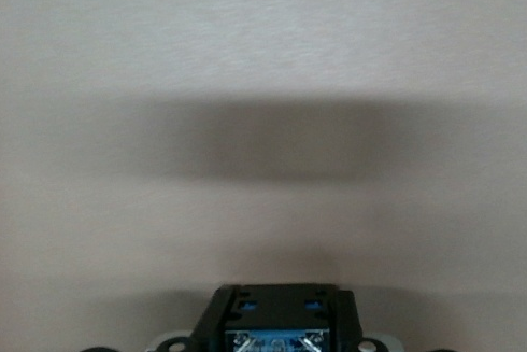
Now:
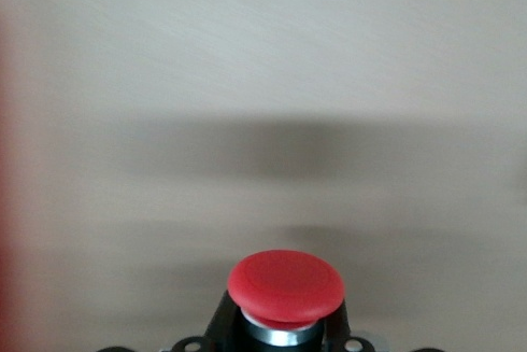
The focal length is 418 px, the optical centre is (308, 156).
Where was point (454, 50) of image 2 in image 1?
[497, 87]
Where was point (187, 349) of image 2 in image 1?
on the gripper
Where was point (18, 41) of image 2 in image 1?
out of view
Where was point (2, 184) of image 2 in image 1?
out of view
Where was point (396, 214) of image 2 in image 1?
[413, 303]
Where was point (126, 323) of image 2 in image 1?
out of view
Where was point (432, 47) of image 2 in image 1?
[467, 84]
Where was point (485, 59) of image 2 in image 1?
out of view
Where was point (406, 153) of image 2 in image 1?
[427, 224]
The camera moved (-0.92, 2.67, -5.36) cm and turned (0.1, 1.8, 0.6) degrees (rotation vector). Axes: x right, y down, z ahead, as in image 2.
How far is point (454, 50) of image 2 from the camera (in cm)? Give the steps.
Same point in image 1: (497, 87)
Lens distortion: small
With the camera's turn undone = (497, 87) rotated by (-0.1, -1.8, -0.6) degrees = (481, 87)
Parallax in y = 87 − 50 = 37 px
Pixels from centre = 87 − 156 = -69 px
Depth = (focal length × move down − pixels from centre × move ahead) / parallax = (418 × 2.67 − (-69) × (-5.36)) / 37 = (1116.06 − 369.84) / 37 = 746.22 / 37 = 20.2 cm
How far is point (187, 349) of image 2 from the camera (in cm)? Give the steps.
Same point in image 1: it moves with the camera, so can't triangulate
Estimated depth ≈ 11.4 cm
